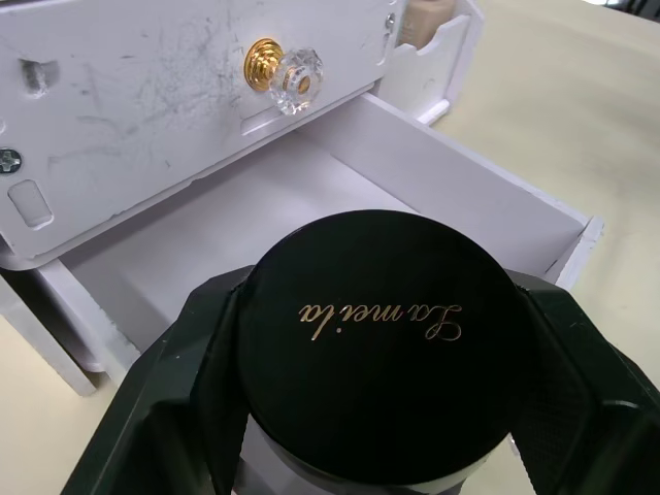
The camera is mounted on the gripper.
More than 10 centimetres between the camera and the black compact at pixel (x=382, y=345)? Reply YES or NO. NO
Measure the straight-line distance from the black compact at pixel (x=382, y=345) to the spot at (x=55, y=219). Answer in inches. approx. 3.3 inches
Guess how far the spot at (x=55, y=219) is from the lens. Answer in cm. approx. 9.8 centimetres
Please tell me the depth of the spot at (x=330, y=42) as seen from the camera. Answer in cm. approx. 14.6 centimetres
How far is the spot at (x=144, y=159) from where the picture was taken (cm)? approx. 10.9 centimetres
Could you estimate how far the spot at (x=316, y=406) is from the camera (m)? approx. 0.063 metres
